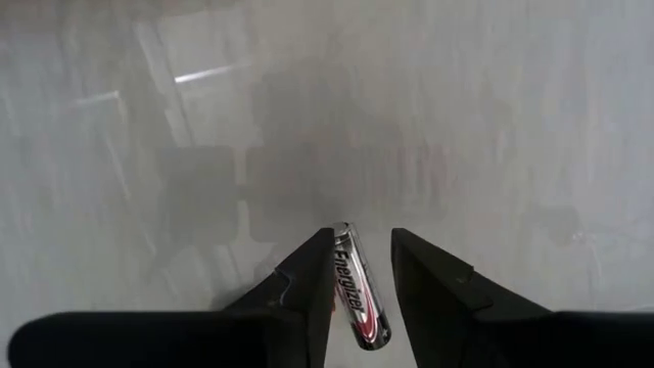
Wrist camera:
Input: Is the gap between the camera and the surface at <283, 174> smaller than 30 cm? Write 1 for yes and 0 for no.
Output: 1
Input: need distance the surface at <599, 82> to the surface at <67, 63>
Roughly is fine.
Output: 19 cm
Input: Distance from camera to the surface at <390, 180>: does it exceed 30 cm? Write 1 for yes and 0 for no.
Output: 0
Input: Compute the depth of the surface at <67, 63> in camera coordinates. Roughly is fine.
Output: 11 cm
Input: What's the depth of the surface at <52, 105> in this frame? Roughly is fine.
Output: 11 cm
Input: Need depth of the surface at <97, 130> from the camera. Roughly is fine.
Output: 12 cm
Input: Could you estimate how far the surface at <599, 82> is from the camera? Roughly is fine.
Output: 13 cm
